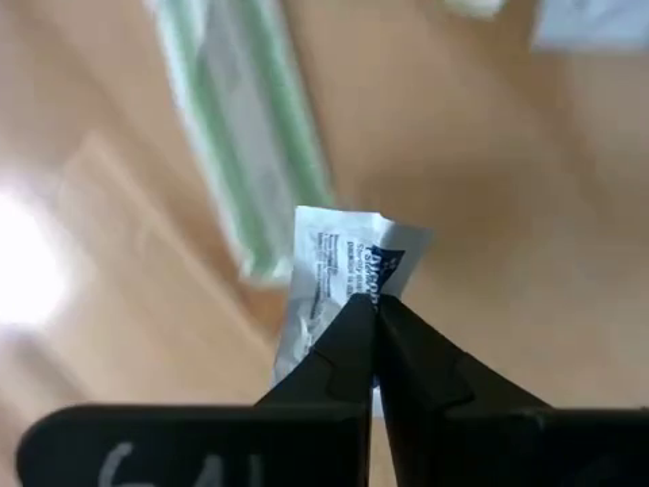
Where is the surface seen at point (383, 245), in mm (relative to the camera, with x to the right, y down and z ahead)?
(13, 0, 97)

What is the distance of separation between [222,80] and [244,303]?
69 mm

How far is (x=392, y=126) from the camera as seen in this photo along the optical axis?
114 mm

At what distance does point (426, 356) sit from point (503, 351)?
6.6cm

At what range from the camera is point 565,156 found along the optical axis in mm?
106

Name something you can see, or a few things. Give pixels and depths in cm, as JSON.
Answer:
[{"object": "white packet", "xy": [344, 264], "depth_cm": 10.5}]

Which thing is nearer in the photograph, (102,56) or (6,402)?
(102,56)

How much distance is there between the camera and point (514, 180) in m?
0.11

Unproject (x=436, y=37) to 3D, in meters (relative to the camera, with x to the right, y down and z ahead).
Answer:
(0.027, -0.050, 0.105)

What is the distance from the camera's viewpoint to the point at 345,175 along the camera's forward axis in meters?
0.12

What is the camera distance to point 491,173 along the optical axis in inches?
4.41

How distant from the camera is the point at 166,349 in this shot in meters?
0.16

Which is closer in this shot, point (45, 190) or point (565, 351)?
point (565, 351)

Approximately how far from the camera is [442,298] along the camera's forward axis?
12.7 centimetres

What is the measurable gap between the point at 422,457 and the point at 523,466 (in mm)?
32

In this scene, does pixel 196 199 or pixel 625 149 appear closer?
pixel 625 149

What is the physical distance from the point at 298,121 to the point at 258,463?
99 millimetres

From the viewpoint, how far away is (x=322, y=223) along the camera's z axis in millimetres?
107
